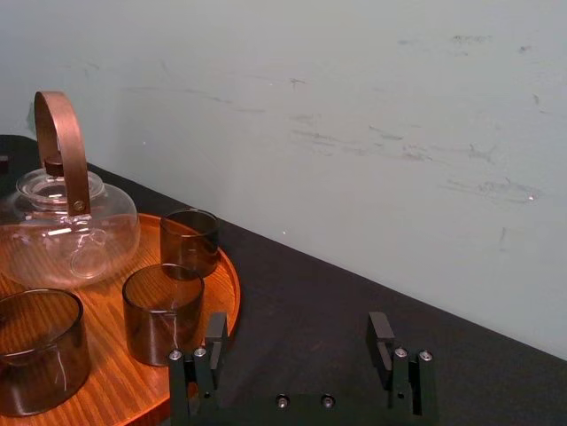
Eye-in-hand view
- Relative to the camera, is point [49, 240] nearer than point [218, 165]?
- yes
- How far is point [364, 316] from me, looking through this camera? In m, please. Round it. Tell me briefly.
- Around 0.38 m.
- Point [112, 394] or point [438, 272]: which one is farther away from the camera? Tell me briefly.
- Point [438, 272] is further away.
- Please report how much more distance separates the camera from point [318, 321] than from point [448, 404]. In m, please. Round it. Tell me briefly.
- It's 0.07 m farther away.
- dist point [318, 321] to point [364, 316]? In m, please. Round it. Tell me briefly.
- They're about 0.06 m apart.
